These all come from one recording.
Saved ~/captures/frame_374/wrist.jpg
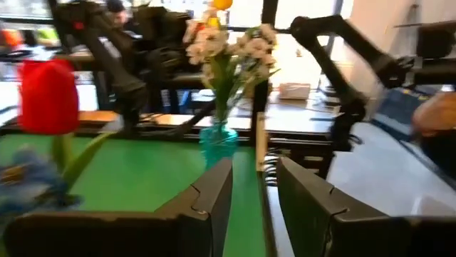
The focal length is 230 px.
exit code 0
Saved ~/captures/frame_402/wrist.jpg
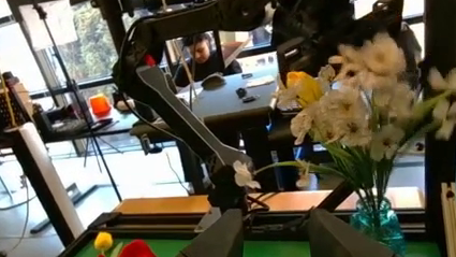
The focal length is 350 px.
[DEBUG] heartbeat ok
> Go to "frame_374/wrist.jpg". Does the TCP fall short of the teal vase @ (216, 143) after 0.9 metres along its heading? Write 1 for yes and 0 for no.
0
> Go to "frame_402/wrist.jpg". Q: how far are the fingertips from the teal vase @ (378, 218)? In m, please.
0.418 metres
